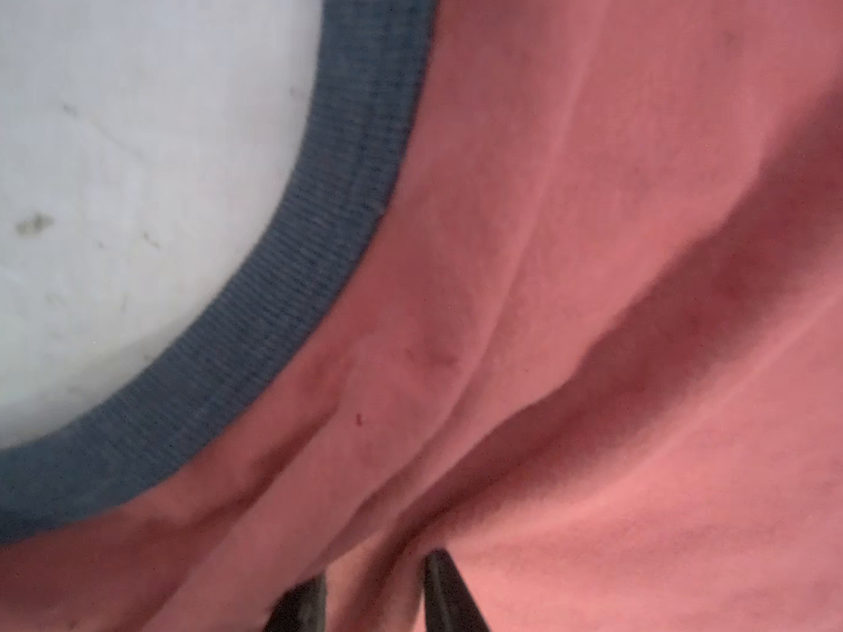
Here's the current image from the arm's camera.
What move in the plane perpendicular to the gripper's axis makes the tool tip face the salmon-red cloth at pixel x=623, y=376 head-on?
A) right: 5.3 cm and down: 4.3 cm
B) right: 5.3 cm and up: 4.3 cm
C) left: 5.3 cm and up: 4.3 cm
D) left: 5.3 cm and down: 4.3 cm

B)

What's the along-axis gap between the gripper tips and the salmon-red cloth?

1.2 cm

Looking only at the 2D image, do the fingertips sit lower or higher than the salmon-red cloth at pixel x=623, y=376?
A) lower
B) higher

A)

